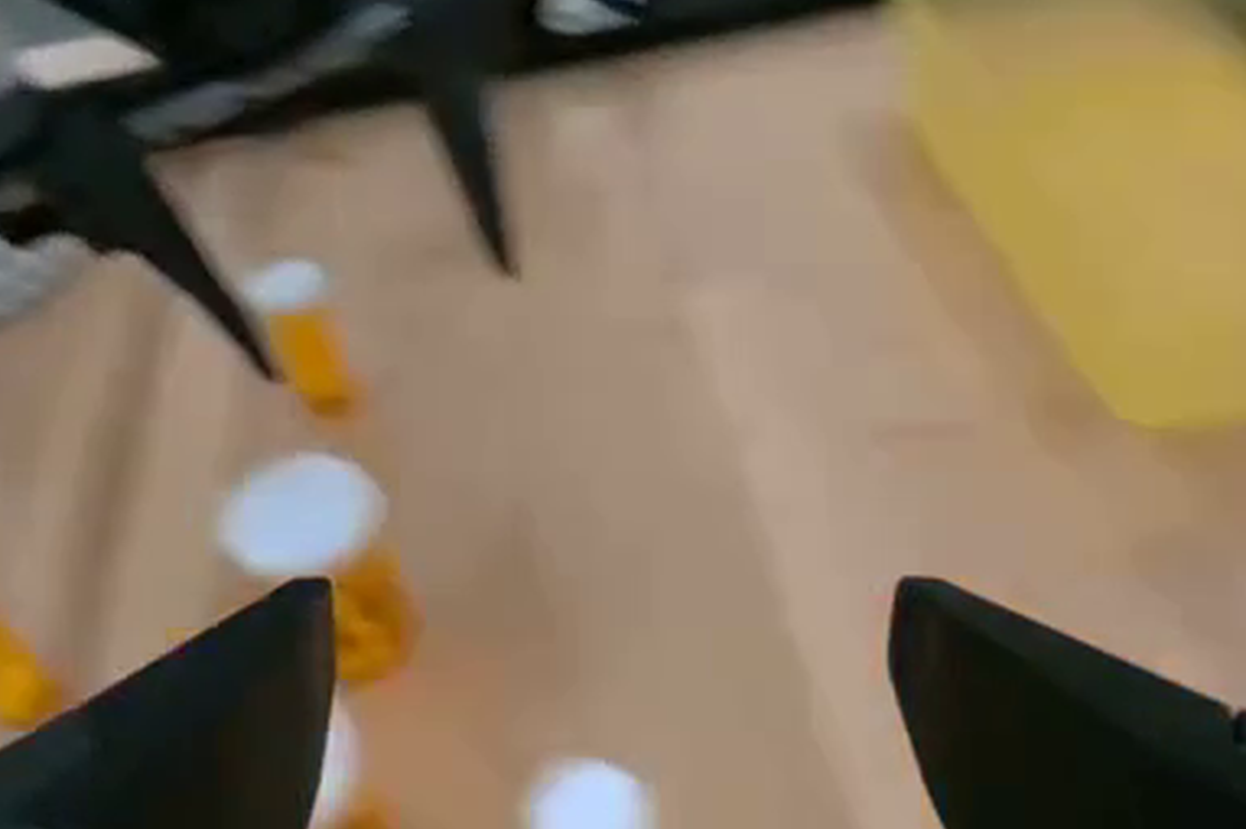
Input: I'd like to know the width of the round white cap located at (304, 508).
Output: Roughly 4.4 cm
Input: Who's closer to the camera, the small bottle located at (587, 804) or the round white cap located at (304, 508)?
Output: The small bottle
